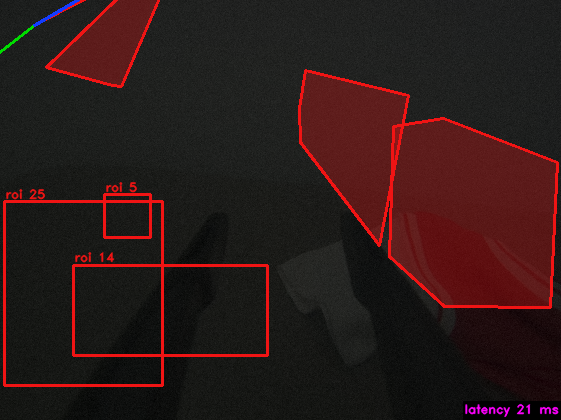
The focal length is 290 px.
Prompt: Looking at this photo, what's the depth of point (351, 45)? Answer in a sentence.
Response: Along the camera's viewing axis, point (351, 45) is 50 centimeters out.

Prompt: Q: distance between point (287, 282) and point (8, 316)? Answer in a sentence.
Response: The actual distance between point (287, 282) and point (8, 316) is close to 21 centimeters.

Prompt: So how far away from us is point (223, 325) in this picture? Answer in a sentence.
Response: The camera sees point (223, 325) at a depth of 22 centimeters.

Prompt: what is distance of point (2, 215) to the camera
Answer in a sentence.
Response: Measured from the camera, point (2, 215) is 32 centimeters away.

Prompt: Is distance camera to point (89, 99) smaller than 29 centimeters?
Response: nope

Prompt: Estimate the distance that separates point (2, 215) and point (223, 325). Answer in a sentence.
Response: The distance separating point (2, 215) and point (223, 325) is roughly 29 centimeters.

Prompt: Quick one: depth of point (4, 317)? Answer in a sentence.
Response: The z-distance from the camera to point (4, 317) is 21 centimeters.

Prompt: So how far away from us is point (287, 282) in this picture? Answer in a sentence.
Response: Seen from the camera, point (287, 282) lies at a depth of 26 centimeters.

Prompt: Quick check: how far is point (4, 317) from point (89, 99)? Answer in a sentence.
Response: Taking depth into account, point (4, 317) and point (89, 99) are 51 centimeters apart.

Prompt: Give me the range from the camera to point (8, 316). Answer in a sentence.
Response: Point (8, 316) sits 21 centimeters from the camera.

